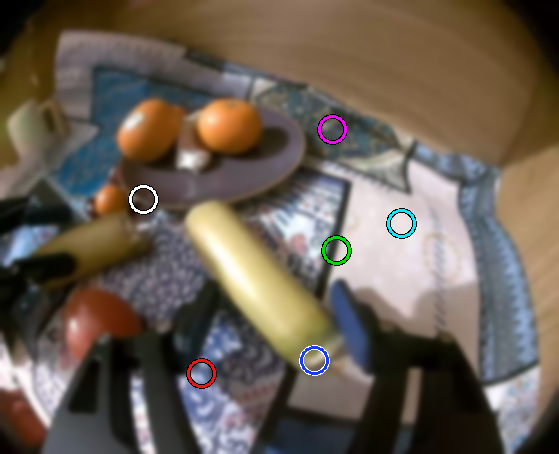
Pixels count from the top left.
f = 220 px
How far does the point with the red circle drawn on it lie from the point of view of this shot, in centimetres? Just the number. 9.4
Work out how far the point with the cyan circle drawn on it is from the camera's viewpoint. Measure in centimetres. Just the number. 17.2
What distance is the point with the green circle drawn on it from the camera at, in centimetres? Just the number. 15.3
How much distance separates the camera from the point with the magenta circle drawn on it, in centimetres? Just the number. 25.8
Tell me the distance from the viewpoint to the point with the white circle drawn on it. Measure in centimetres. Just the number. 14.4
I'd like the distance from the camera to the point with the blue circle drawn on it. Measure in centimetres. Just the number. 8.8
